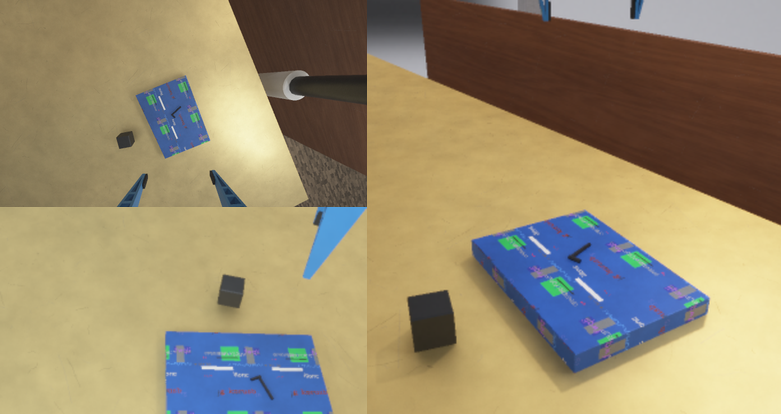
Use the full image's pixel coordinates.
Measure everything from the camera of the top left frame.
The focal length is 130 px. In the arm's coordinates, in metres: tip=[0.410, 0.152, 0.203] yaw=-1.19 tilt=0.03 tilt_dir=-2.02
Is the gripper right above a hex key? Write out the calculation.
Hex key: at (175, 111)
Where the gripper would land: (176, 116)
Error right in the picture ~ 0.001 m
Error up in the picture ~ 0.015 m
Picture right, in the arm's axes = (cos(yaw), sin(yaw)) = (cos(-1.19), sin(-1.19)) = (0.372, -0.928)
Picture up, in the arm's axes = (-sin(yaw), cos(yaw)) = (0.928, 0.372)
Move = error right * picture right + error up * picture up = 0.001 * (0.372, -0.928) + 0.015 * (0.928, 0.372) = (0.014, 0.005) m
New position = tip + move = (0.410, 0.152) + (0.014, 0.005) = (0.424, 0.157) m
Length of the move = sqrt(0.014**2 + 0.005**2) = 0.015 m
Lined up (within 0.02 m)? 0.015 < 0.02, so yes
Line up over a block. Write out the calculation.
Block: at (125, 140)
Where the gripper would land: (176, 116)
Error right in the picture ~ -0.142 m
Error up in the picture ~ -0.059 m
Picture right, in the arm's axes = (cos(yaw), sin(yaw)) = (cos(-1.19), sin(-1.19)) = (0.372, -0.928)
Picture up, in the arm's axes = (-sin(yaw), cos(yaw)) = (0.928, 0.372)
Move = error right * picture right + error up * picture up = -0.142 * (0.372, -0.928) + (-0.059) * (0.928, 0.372) = (-0.108, 0.110) m
New position = tip + move = (0.410, 0.152) + (-0.108, 0.110) = (0.302, 0.262) m
Length of the move = sqrt((-0.108)**2 + 0.110**2) = 0.154 m
Lined up to begin with (within 0.02 m)? 0.154 >= 0.02, so no
